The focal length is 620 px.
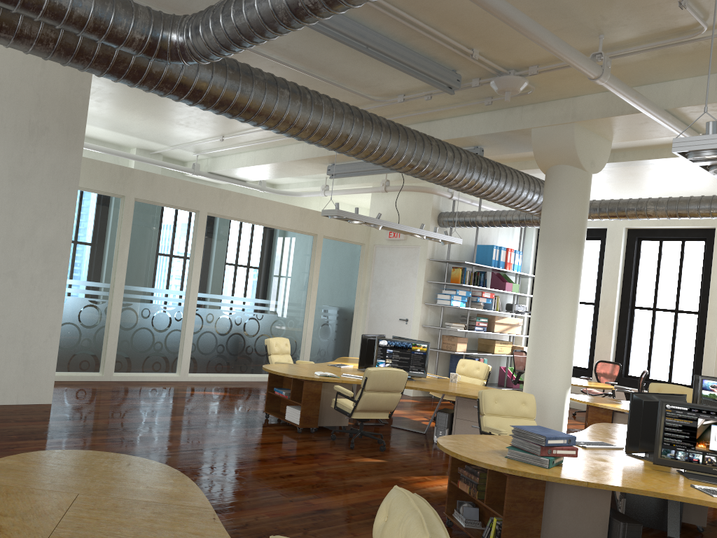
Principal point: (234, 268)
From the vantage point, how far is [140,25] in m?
4.36

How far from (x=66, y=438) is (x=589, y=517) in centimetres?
476

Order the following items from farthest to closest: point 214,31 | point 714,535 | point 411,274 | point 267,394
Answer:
point 411,274, point 267,394, point 714,535, point 214,31

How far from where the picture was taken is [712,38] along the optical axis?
364 cm

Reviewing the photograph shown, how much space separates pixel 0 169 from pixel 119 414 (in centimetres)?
335

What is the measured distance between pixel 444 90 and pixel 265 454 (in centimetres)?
443

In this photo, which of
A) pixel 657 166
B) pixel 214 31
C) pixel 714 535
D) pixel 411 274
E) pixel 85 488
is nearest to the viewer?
pixel 85 488

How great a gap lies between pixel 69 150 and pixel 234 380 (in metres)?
5.59

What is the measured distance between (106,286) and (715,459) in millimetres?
7965

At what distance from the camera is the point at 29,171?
7667mm

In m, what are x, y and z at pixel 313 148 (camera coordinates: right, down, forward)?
(1.37, -2.08, 10.76)

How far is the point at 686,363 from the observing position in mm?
17338

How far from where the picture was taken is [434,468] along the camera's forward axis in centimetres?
700

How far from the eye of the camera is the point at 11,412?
727cm

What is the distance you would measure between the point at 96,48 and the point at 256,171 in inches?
316

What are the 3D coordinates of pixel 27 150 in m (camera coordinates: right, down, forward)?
(-2.55, -1.46, 7.64)

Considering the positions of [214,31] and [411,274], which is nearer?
[214,31]

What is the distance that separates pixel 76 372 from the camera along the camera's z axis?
32.4 ft

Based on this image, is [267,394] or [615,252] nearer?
[267,394]

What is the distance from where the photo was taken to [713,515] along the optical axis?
21.1 feet

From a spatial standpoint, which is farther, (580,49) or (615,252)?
(615,252)

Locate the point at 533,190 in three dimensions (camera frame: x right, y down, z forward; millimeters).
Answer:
(4116, -1085, 8555)

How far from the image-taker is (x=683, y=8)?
16.1 feet
